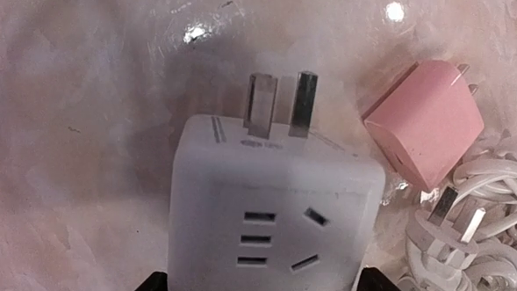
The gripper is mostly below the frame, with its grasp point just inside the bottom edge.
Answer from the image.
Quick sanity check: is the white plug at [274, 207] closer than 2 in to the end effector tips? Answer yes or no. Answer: yes
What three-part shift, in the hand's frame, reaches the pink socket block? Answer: right 2.6 in; up 1.7 in; forward 1.5 in
